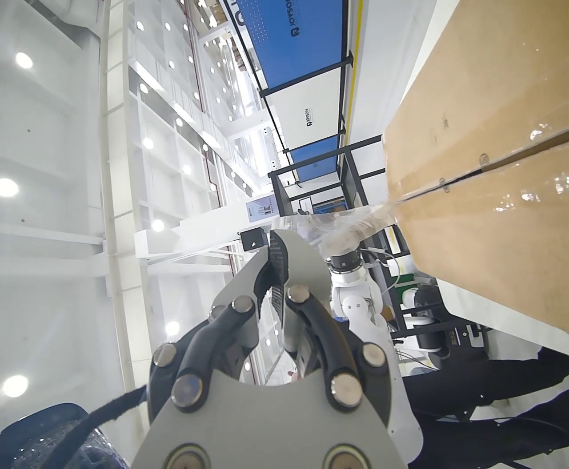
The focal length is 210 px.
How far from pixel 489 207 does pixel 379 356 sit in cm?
17.9

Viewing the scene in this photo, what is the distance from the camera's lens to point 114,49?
3.127 meters

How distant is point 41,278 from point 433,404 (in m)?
3.658

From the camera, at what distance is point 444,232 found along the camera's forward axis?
0.763 feet

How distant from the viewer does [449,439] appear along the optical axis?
0.581 meters

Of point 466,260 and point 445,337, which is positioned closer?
point 466,260

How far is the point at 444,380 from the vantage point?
731 mm

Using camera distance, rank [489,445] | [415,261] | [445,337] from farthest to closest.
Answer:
[445,337] → [489,445] → [415,261]

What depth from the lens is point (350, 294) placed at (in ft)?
1.474

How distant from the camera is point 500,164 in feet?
0.462

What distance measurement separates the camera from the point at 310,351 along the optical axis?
0.245 ft

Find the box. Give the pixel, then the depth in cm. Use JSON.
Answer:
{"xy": [466, 132], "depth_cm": 16.3}

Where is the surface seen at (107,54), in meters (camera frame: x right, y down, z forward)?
(-2.742, -2.913, 3.150)

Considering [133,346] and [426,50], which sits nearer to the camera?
[426,50]

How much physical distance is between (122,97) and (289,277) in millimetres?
4387

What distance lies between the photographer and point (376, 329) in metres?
0.423

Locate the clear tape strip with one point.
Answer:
(351,219)

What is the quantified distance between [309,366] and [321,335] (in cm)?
1.4

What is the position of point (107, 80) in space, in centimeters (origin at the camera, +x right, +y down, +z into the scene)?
(-269.9, -243.7, 315.7)
